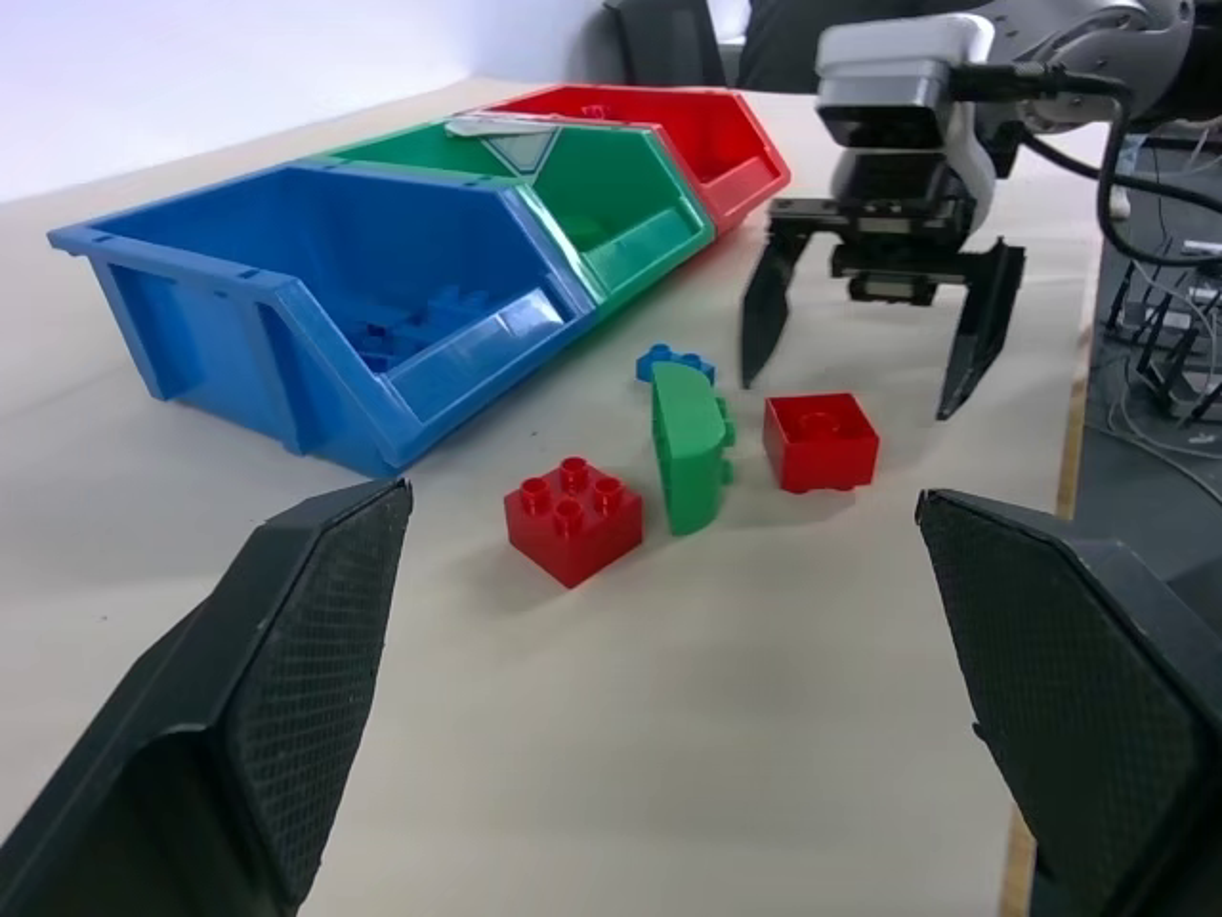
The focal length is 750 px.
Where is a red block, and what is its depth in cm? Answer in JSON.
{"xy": [575, 520], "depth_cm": 21.8}
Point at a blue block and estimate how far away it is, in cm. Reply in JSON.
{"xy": [329, 362], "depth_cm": 24.0}
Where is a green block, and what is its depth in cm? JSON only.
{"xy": [694, 428], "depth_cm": 24.2}
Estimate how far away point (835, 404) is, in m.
0.260
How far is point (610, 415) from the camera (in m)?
0.309
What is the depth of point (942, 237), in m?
0.282
